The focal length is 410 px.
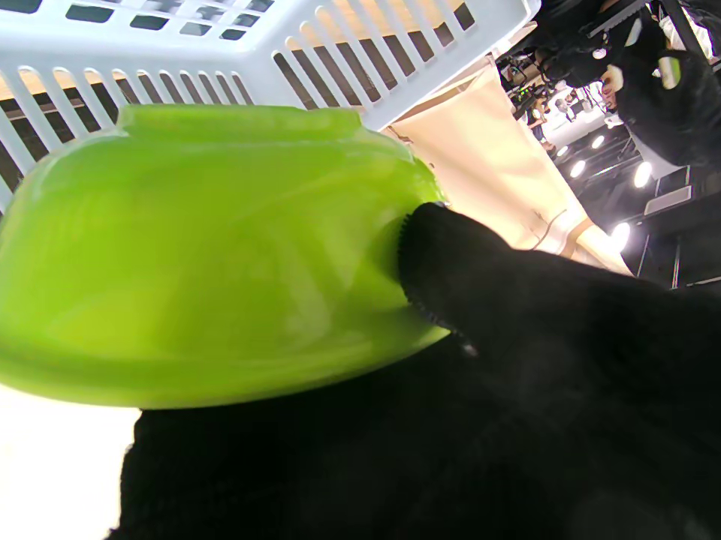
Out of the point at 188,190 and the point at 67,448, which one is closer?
the point at 188,190

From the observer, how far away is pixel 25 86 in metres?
0.264

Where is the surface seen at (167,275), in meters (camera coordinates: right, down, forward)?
(-0.043, 0.001, 0.094)

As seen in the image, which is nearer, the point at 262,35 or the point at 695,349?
the point at 695,349

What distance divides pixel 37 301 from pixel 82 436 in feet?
1.212

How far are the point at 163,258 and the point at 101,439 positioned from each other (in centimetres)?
39.1

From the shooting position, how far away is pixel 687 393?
0.052m

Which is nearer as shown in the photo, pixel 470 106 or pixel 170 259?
pixel 170 259

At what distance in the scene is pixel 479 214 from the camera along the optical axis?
0.768m

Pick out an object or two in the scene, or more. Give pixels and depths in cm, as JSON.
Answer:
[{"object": "lime bowl", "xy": [191, 256], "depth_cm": 9.4}]

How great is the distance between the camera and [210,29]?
0.367m

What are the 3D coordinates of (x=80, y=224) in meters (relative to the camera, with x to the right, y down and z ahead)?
(-0.063, -0.010, 0.095)

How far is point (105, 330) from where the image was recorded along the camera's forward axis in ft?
0.308

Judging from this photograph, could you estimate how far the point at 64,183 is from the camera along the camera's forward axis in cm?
9.7

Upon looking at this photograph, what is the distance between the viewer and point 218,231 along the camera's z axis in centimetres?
9.4

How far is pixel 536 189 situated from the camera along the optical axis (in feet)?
2.862

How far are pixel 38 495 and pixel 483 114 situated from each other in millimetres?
913

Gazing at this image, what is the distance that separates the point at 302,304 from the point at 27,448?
408 mm
